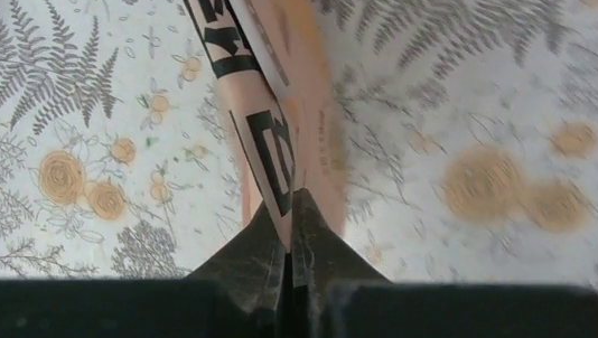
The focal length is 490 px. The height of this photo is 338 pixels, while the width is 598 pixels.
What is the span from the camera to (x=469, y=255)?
0.294 m

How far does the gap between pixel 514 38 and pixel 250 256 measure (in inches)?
9.43

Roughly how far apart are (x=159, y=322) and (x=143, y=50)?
32.0 centimetres

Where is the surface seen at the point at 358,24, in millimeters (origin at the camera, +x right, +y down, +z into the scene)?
(36, -88, 289)

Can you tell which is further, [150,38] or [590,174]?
[150,38]

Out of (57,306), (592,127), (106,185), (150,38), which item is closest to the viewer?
(57,306)

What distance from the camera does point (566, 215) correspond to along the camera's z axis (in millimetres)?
279

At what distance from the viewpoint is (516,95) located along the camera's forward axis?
0.275m

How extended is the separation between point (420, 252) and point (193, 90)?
0.179 m

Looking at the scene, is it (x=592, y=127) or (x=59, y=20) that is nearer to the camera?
(x=592, y=127)

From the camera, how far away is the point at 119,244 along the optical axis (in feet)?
1.149

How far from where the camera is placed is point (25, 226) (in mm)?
367

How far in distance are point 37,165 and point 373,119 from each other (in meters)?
0.249

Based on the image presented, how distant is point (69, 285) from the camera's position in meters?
0.034

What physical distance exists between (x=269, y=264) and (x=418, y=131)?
0.221m

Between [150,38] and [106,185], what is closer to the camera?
[150,38]

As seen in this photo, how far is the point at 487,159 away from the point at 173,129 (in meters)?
0.202

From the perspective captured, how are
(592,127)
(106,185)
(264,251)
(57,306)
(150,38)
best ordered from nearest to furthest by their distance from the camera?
(57,306)
(264,251)
(592,127)
(150,38)
(106,185)

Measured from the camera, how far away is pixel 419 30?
0.281 meters

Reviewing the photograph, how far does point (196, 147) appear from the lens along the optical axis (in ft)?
1.067

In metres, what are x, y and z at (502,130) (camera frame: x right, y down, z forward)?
(0.117, -0.023, 0.279)

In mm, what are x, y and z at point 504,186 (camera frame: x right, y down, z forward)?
(120, 10, 284)

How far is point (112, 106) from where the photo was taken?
33.5cm
